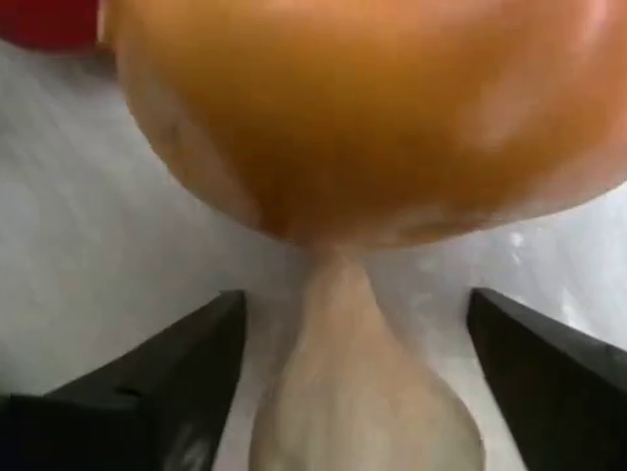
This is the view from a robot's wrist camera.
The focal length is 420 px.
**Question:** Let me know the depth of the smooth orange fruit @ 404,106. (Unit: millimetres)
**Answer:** 55

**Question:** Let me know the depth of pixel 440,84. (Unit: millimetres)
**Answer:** 54

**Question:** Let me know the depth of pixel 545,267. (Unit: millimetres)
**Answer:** 107

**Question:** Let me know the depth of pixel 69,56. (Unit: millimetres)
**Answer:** 101

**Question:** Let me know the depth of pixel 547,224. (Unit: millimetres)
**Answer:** 106

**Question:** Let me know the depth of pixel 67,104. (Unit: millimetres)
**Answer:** 104

